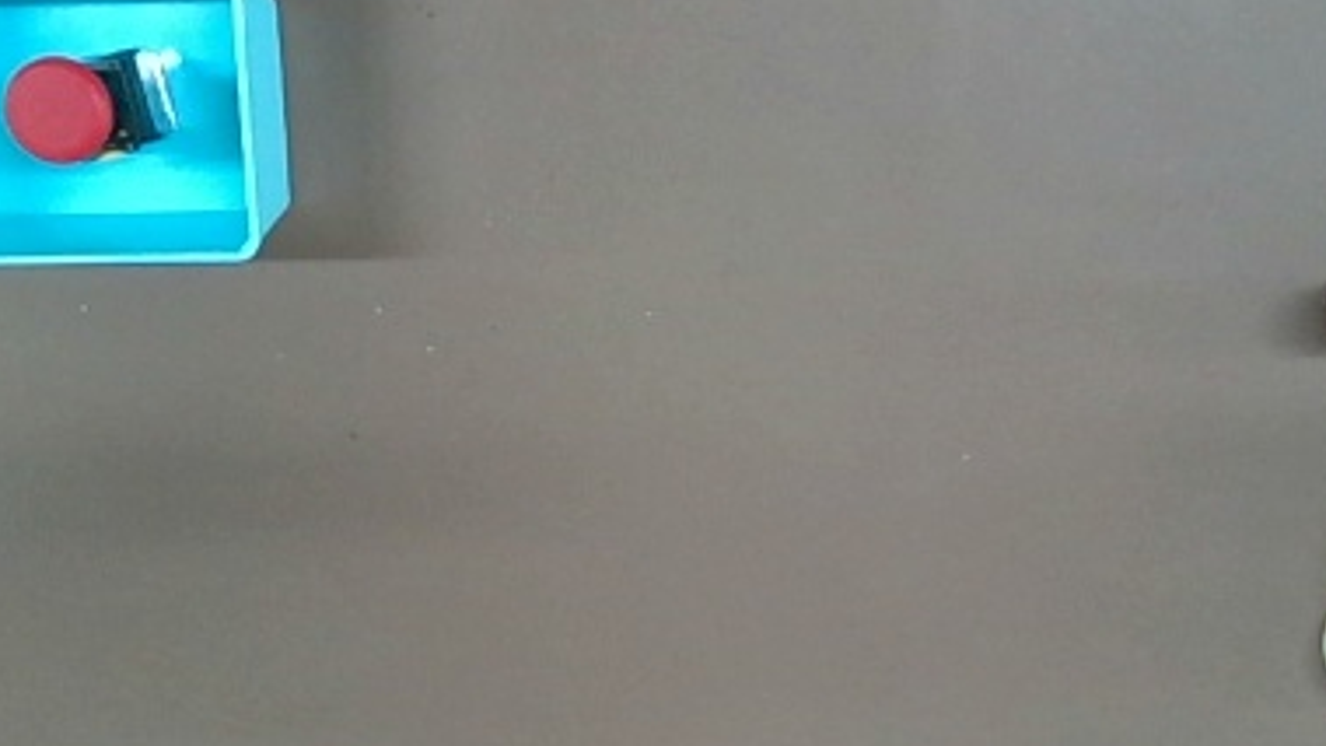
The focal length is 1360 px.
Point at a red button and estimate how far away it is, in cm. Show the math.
Position in the image: (57, 99)
Edges: (5, 110), (113, 110)
Apparent size = 113 - 5 = 108 px
Actual size: about 3.9 cm
Depth = focal length * actual size / apparent size = 1360 * 3.9 / 108 = 49.1 cm
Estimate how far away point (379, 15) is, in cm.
55.4
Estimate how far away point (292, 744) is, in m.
0.620
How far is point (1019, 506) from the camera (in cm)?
59.5
